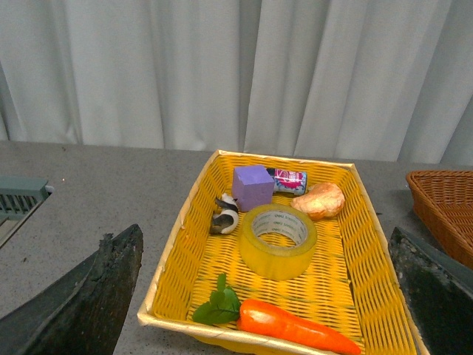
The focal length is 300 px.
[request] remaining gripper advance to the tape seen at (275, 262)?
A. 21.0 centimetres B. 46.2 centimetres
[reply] A. 21.0 centimetres
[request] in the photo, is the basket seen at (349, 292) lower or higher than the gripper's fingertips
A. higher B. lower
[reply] B. lower
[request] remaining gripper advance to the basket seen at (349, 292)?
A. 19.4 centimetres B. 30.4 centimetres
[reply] A. 19.4 centimetres
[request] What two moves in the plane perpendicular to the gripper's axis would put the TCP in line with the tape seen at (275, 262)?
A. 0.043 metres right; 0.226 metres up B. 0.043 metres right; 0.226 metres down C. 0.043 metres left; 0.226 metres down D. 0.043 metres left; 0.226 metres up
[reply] B. 0.043 metres right; 0.226 metres down
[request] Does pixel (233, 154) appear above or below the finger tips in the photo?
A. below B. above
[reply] B. above
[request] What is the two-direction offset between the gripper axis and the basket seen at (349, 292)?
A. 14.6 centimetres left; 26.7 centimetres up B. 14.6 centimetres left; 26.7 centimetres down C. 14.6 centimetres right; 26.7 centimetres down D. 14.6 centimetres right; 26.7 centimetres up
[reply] C. 14.6 centimetres right; 26.7 centimetres down
